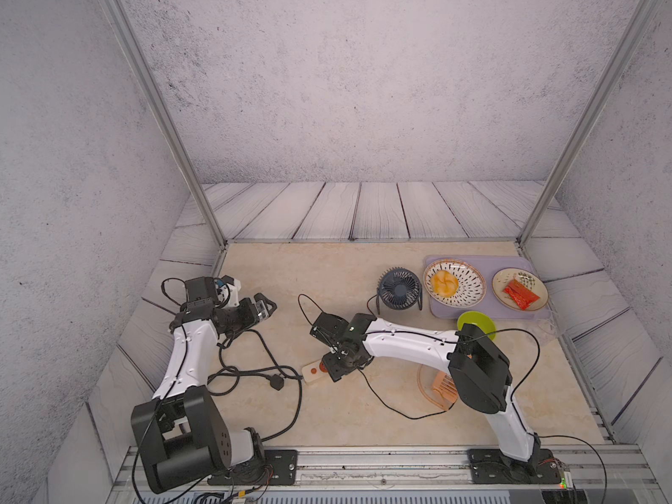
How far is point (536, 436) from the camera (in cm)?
65.0
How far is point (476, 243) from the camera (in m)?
1.238
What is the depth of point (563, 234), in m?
1.028
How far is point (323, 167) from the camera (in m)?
1.038
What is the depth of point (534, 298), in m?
1.031
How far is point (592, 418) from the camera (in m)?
0.821
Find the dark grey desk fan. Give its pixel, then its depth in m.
(407, 279), 0.970 m
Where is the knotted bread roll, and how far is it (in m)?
(444, 284), 1.049 m
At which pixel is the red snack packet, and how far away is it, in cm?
(514, 291), 104.2 cm
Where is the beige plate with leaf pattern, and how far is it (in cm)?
(520, 289), 106.0 cm
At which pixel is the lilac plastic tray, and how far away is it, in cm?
(490, 265), 112.0 cm
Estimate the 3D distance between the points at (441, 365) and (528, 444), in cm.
28.3
